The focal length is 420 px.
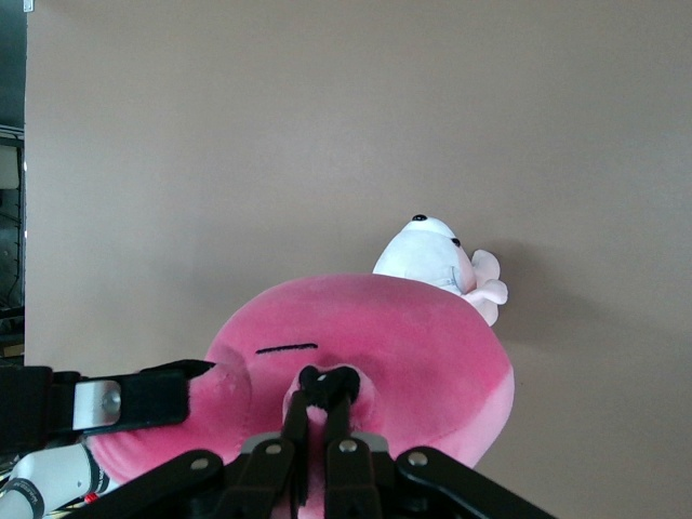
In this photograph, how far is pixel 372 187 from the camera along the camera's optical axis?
598 millimetres

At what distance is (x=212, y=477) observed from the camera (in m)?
0.11

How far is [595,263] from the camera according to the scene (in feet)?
1.49

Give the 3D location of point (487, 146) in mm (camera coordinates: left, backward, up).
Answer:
(-169, -508, 140)

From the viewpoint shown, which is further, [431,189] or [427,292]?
[431,189]

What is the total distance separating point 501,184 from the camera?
19.79 inches

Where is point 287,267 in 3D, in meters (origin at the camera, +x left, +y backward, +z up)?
(0.102, -0.694, -0.011)

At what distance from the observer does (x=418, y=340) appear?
186mm

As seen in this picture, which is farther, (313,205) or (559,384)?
(313,205)

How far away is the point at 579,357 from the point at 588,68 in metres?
0.32

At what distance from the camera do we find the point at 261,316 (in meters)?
0.21

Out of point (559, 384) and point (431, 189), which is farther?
point (431, 189)

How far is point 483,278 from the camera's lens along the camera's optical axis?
0.48 m

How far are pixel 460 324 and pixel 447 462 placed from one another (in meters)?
0.10

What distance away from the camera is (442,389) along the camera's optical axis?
0.17 meters

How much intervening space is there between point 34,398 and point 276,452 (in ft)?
0.40

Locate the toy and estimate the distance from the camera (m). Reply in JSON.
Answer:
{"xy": [411, 345], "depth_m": 0.184}

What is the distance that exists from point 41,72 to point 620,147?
136.8 cm
